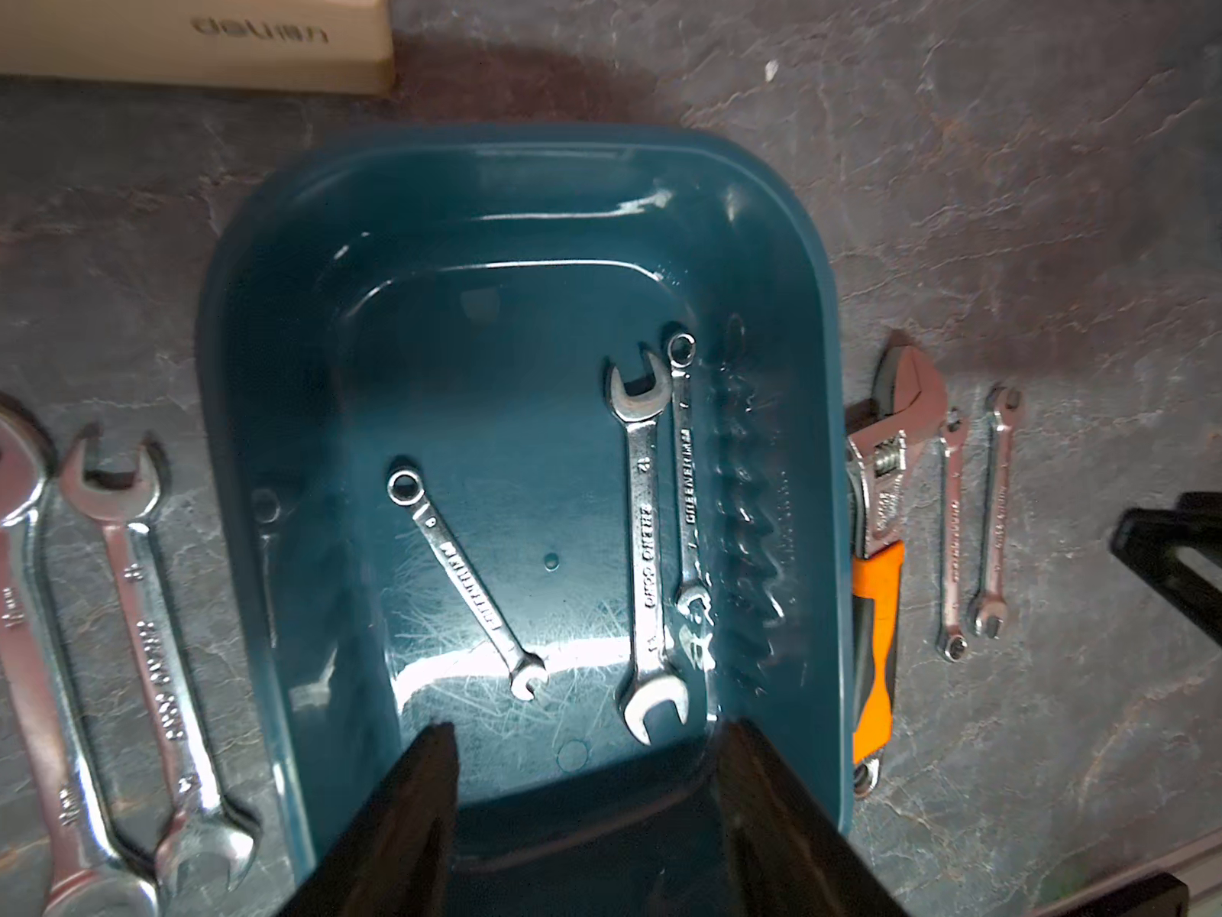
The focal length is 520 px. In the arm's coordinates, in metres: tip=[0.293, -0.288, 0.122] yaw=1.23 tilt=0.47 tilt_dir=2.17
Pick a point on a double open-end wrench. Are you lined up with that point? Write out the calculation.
Double open-end wrench: pixel (644, 548)
Going straight down, the gripper lands at: (508, 569)
Gap right in the picture ≈ 0.055 m
Gap up in the picture ≈ 0.005 m
Picture right, in the arm's axes = (cos(yaw), sin(yaw)) = (cos(1.23), sin(1.23)) = (0.334, 0.942)
Picture up, in the arm's axes = (-sin(yaw), cos(yaw)) = (-0.942, 0.334)
Move = gap right · picture right + gap up · picture up = 0.055 · (0.334, 0.942) + 0.005 · (-0.942, 0.334) = (0.014, 0.053) m
New position = tip + move = (0.293, -0.288) + (0.014, 0.053) = (0.307, -0.235) m
Distance to move = √(0.014² + 0.053²) = 0.055 m
Lined up (within 0.02 m)? 0.055 ≥ 0.02, so no
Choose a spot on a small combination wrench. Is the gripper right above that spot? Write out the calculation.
Small combination wrench: pixel (469, 582)
Going straight down, the gripper lands at: (508, 569)
Gap right in the picture ≈ -0.014 m
Gap up in the picture ≈ -0.003 m
Picture right, in the arm's axes = (cos(yaw), sin(yaw)) = (cos(1.23), sin(1.23)) = (0.334, 0.942)
Picture up, in the arm's axes = (-sin(yaw), cos(yaw)) = (-0.942, 0.334)
Move = gap right · picture right + gap up · picture up = -0.014 · (0.334, 0.942) + (-0.003) · (-0.942, 0.334) = (-0.002, -0.014) m
New position = tip + move = (0.293, -0.288) + (-0.002, -0.014) = (0.291, -0.302) m
Distance to move = √((-0.002)² + (-0.014)²) = 0.014 m
Lined up (within 0.02 m)? 0.014 < 0.02, so yes
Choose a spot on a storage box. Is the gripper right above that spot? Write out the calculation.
Storage box: pixel (824, 319)
Going straight down, the gripper lands at: (508, 569)
Gap right in the picture ≈ 0.084 m
Gap up in the picture ≈ 0.082 m
Picture right, in the arm's axes = (cos(yaw), sin(yaw)) = (cos(1.23), sin(1.23)) = (0.334, 0.942)
Picture up, in the arm's axes = (-sin(yaw), cos(yaw)) = (-0.942, 0.334)
Move = gap right · picture right + gap up · picture up = 0.084 · (0.334, 0.942) + 0.082 · (-0.942, 0.334) = (-0.049, 0.107) m
New position = tip + move = (0.293, -0.288) + (-0.049, 0.107) = (0.244, -0.181) m
Distance to move = √((-0.049)² + 0.107²) = 0.118 m
Lined up (within 0.02 m)? 0.118 ≥ 0.02, so no
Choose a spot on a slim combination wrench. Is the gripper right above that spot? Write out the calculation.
Slim combination wrench: pixel (686, 475)
Going straight down, the gripper lands at: (508, 569)
Gap right in the picture ≈ 0.074 m
Gap up in the picture ≈ 0.031 m
Picture right, in the arm's axes = (cos(yaw), sin(yaw)) = (cos(1.23), sin(1.23)) = (0.334, 0.942)
Picture up, in the arm's axes = (-sin(yaw), cos(yaw)) = (-0.942, 0.334)
Move = gap right · picture right + gap up · picture up = 0.074 · (0.334, 0.942) + 0.031 · (-0.942, 0.334) = (-0.004, 0.080) m
New position = tip + move = (0.293, -0.288) + (-0.004, 0.080) = (0.289, -0.208) m
Distance to move = √((-0.004)² + 0.080²) = 0.080 m
Lined up (within 0.02 m)? 0.080 ≥ 0.02, so no
